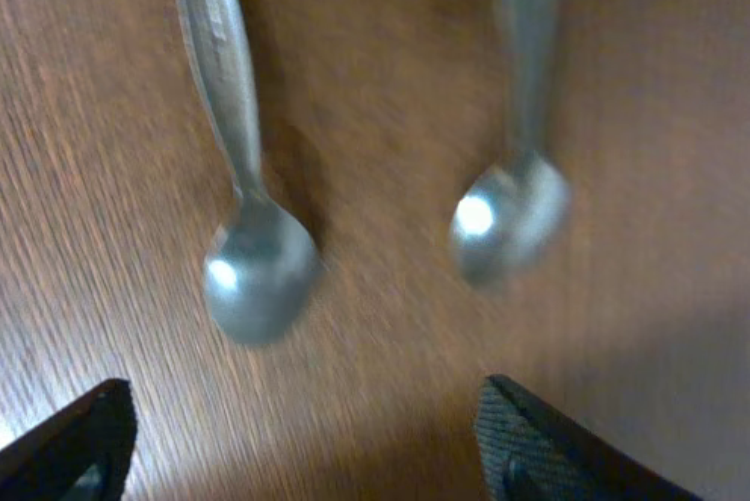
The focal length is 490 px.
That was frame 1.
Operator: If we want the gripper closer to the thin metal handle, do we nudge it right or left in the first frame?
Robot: Left
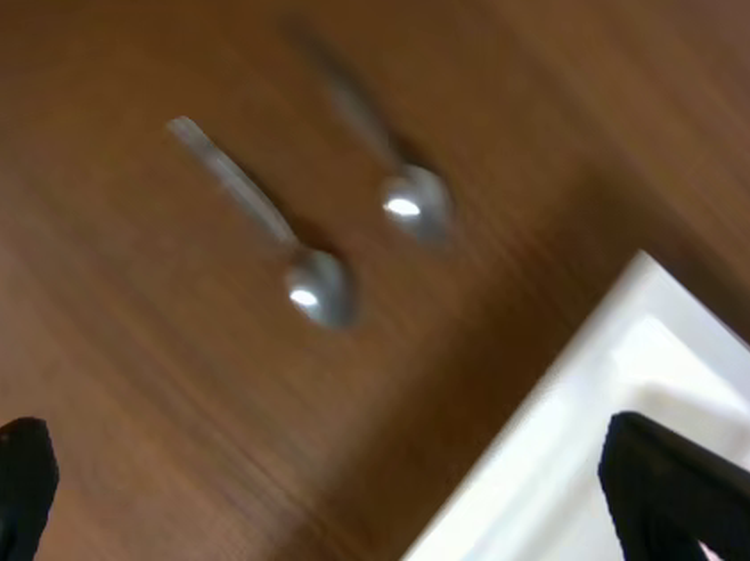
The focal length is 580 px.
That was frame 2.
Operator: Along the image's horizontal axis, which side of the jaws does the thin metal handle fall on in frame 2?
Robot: Left
